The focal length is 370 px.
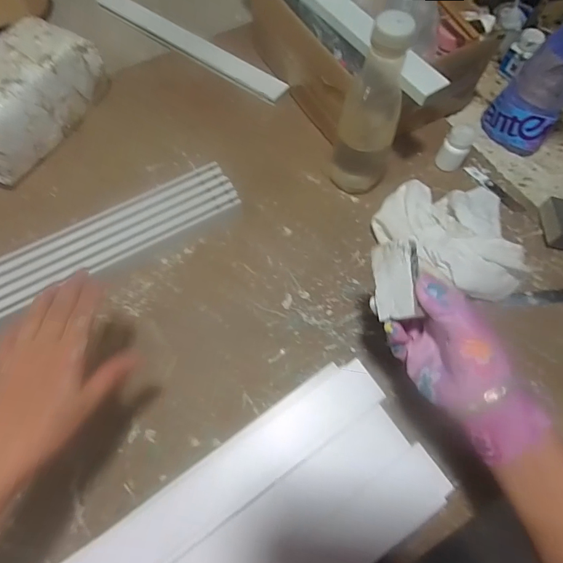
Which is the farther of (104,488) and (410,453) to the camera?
(104,488)

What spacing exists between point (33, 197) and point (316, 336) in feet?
1.530

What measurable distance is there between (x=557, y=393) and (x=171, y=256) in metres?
0.504

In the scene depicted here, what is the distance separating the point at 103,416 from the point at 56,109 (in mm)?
445

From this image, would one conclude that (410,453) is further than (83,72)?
No

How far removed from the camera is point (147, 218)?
1.592 ft

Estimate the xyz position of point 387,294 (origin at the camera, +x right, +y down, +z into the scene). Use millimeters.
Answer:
(96, 12, 339)

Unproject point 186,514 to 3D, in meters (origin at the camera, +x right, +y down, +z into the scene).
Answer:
(-0.074, 0.181, 0.293)

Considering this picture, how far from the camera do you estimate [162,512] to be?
30.1cm

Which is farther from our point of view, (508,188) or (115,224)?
(508,188)

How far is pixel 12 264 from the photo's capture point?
0.464m

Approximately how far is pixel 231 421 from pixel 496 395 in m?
0.271

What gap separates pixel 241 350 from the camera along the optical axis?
17.90 inches

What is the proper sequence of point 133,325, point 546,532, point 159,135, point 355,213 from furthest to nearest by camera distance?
point 159,135 → point 355,213 → point 133,325 → point 546,532

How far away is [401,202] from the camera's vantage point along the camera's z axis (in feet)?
1.660

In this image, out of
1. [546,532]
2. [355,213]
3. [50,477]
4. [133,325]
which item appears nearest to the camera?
[546,532]

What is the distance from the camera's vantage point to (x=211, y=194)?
50.3cm

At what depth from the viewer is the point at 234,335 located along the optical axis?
18.21 inches

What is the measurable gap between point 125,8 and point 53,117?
30.2 cm

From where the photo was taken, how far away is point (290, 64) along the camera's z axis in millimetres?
587

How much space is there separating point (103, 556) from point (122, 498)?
116mm

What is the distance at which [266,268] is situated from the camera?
501 mm

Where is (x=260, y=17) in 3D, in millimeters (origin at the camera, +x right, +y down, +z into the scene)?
(-34, -430, 602)
